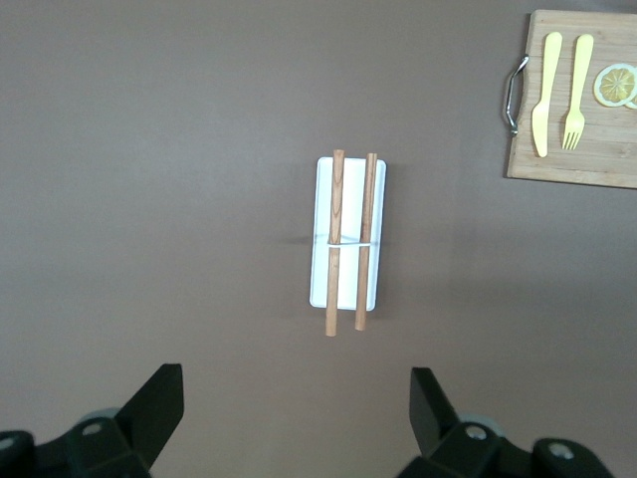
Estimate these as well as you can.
Q1. Aligning with the white tray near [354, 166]. Lateral correction? Vertical correction? Answer in a sentence.
A1. Before approaching the white tray, the arm must first move 55mm to the right and 134mm up.

Q2. Estimate how much forward motion is left before the fingertips draw even with the white tray. Answer in a sentence.
A2. In the pointing direction, the distance still to close between the jaws and the white tray is 378mm.

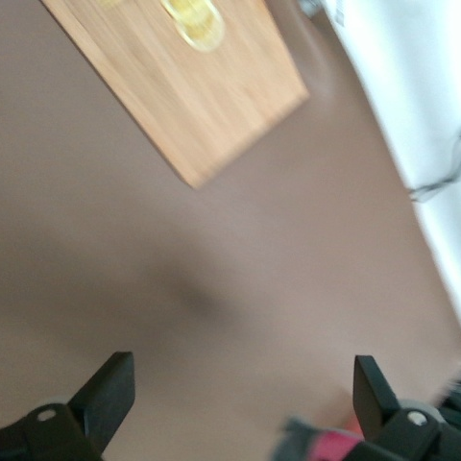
Q3. Aligning with the wooden board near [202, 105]. Lateral correction? Vertical correction? Answer in a sentence.
A3. Before approaching the wooden board, the arm must first move 82mm to the left and 211mm up.

Q4. Estimate how much forward motion is left before the fingertips draw even with the wooden board. Answer in a sentence.
A4. In the pointing direction, the distance still to close between the jaws and the wooden board is 374mm.

